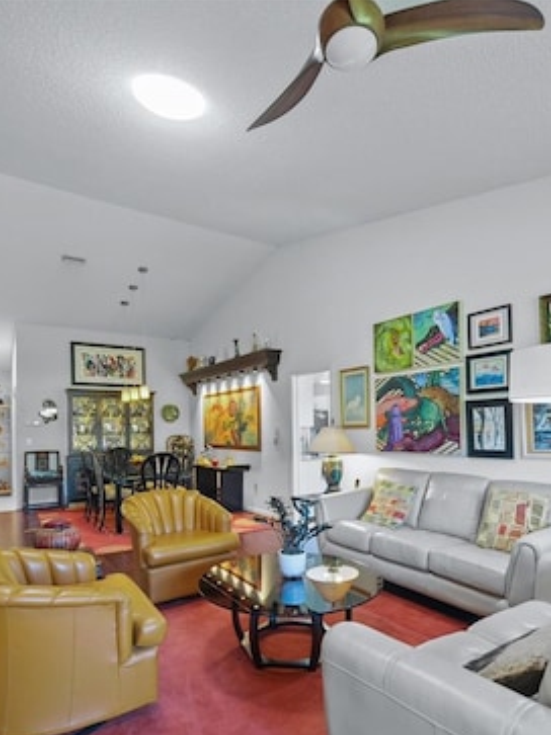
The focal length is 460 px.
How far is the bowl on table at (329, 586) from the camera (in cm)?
243.5
